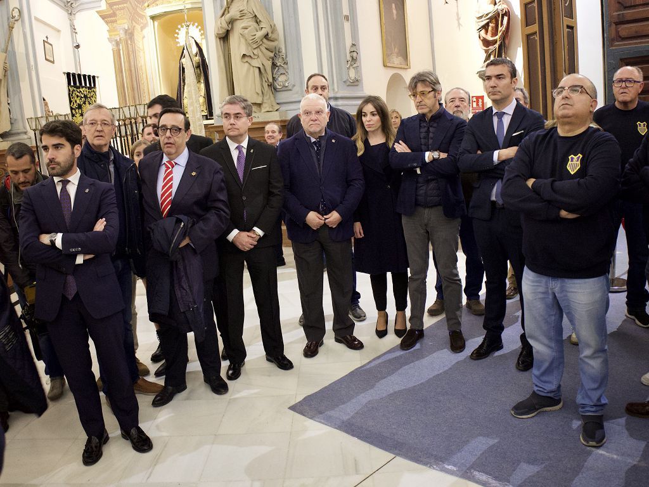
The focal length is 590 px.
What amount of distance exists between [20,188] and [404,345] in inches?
99.7

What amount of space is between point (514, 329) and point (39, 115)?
10574 mm

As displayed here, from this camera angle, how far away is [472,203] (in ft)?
11.5

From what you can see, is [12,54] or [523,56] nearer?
[523,56]

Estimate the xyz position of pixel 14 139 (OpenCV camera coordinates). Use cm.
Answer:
(-546, -184, 1048)

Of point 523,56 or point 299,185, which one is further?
point 523,56

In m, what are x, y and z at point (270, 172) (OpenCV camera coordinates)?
(-0.33, -0.44, 3.65)

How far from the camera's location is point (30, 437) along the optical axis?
317 centimetres

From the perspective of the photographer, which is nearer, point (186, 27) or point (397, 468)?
point (397, 468)

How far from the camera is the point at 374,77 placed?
386 inches

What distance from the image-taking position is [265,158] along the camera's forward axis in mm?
3629

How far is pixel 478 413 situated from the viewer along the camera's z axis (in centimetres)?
299

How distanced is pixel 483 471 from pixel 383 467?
0.43 metres

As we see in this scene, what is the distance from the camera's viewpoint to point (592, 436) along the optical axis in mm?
2611

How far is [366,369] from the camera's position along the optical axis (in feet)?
12.0

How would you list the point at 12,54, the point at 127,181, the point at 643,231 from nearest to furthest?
the point at 127,181
the point at 643,231
the point at 12,54

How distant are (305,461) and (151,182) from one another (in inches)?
67.4

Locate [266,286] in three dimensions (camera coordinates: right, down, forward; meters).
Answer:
(-0.37, 0.27, 3.76)

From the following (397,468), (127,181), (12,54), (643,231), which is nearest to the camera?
(397,468)

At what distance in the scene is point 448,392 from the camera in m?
3.26

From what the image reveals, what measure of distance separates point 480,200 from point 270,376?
166cm

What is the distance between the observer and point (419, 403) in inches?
124

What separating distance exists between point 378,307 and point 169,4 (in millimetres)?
11876
